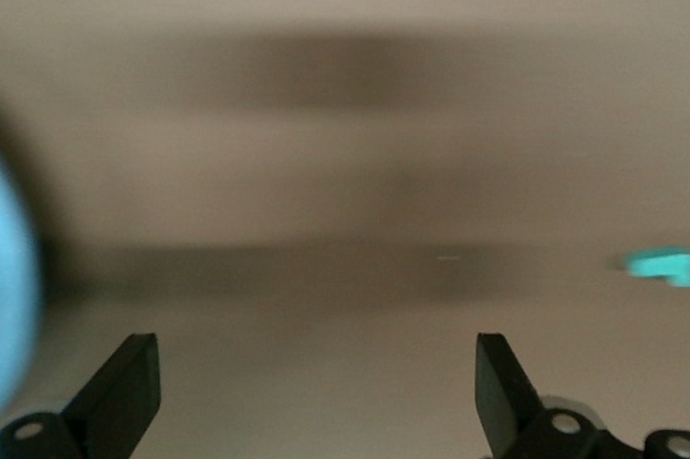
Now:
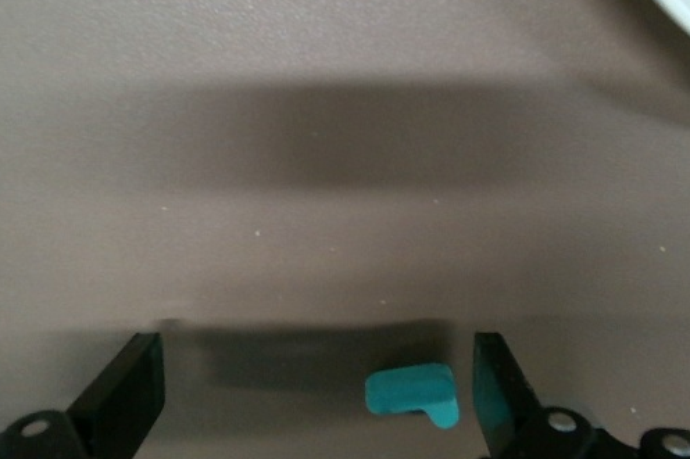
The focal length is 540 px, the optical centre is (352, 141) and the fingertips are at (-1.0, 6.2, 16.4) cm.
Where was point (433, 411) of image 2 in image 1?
[669, 275]
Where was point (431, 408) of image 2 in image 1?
[670, 273]
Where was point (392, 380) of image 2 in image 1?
[642, 256]
